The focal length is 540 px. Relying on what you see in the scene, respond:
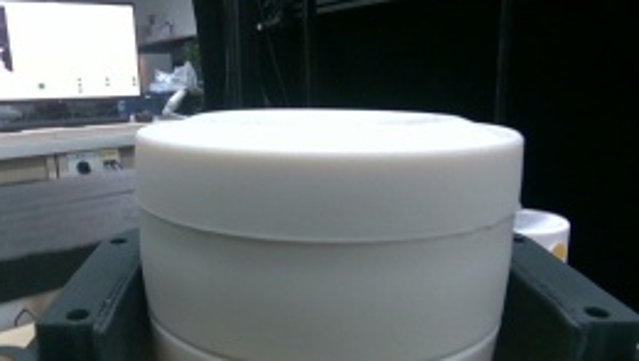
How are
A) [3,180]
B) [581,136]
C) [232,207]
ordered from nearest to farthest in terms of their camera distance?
[232,207] < [581,136] < [3,180]

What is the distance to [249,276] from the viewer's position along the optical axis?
0.062m

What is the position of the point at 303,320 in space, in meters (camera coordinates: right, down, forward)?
(-0.002, 0.016, 0.062)

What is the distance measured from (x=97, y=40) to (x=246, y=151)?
6.474ft

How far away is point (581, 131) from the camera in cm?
96.6

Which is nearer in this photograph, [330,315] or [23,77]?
[330,315]

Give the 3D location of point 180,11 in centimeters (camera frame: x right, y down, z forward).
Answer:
(-138.1, -167.1, 529.7)

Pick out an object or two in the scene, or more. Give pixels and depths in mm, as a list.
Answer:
- jar [328, 295]: 61 mm

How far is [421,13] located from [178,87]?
4.260 ft

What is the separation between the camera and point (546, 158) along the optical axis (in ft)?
3.300

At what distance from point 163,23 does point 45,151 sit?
171.76 inches

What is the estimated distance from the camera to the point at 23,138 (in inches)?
53.77

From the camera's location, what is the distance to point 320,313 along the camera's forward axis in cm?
6.2

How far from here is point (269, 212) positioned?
0.060 m

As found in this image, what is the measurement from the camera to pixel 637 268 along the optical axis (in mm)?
918

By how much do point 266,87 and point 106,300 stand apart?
1576mm

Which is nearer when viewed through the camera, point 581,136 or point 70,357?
point 70,357

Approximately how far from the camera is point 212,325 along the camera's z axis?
0.065 m
